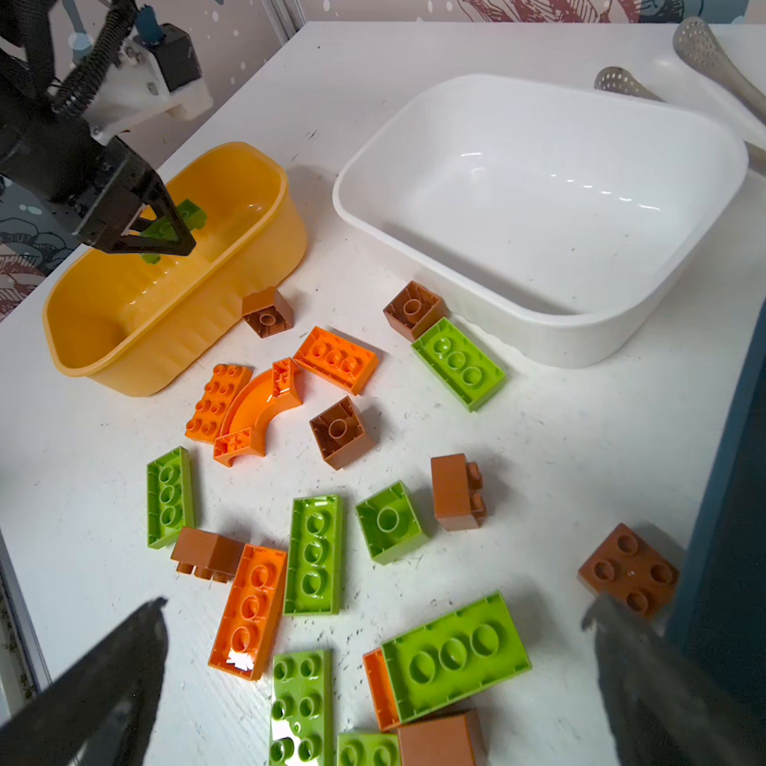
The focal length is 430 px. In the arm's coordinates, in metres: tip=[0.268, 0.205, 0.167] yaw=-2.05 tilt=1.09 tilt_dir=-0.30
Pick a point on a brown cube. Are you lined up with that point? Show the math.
Brown cube: pixel (454, 474)
Spot straight below the gripper: (473, 651)
Offset right in the picture ≈ 0.001 m
Offset up in the picture ≈ 0.076 m
Picture right, in the arm's axes = (cos(yaw), sin(yaw)) = (cos(-2.05), sin(-2.05)) = (-0.461, -0.887)
Picture up, in the arm's axes = (-sin(yaw), cos(yaw)) = (0.887, -0.461)
Move = offset right · picture right + offset up · picture up = 0.001 · (-0.461, -0.887) + 0.076 · (0.887, -0.461) = (0.067, -0.036) m
Target = tip + move = (0.268, 0.205) + (0.067, -0.036) = (0.335, 0.169) m
Length of the move = √(0.067² + (-0.036)²) = 0.076 m
Lined up (within 0.02 m)? 0.076 ≥ 0.02, so no
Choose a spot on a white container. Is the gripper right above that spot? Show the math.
White container: pixel (543, 200)
Spot straight below the gripper: (473, 651)
Offset right in the picture ≈ 0.091 m
Offset up in the picture ≈ 0.285 m
Picture right, in the arm's axes = (cos(yaw), sin(yaw)) = (cos(-2.05), sin(-2.05)) = (-0.461, -0.887)
Picture up, in the arm's axes = (-sin(yaw), cos(yaw)) = (0.887, -0.461)
Move = offset right · picture right + offset up · picture up = 0.091 · (-0.461, -0.887) + 0.285 · (0.887, -0.461) = (0.211, -0.212) m
Target = tip + move = (0.268, 0.205) + (0.211, -0.212) = (0.479, -0.007) m
Length of the move = √(0.211² + (-0.212)²) = 0.299 m
Lined up (within 0.02 m)? 0.299 ≥ 0.02, so no
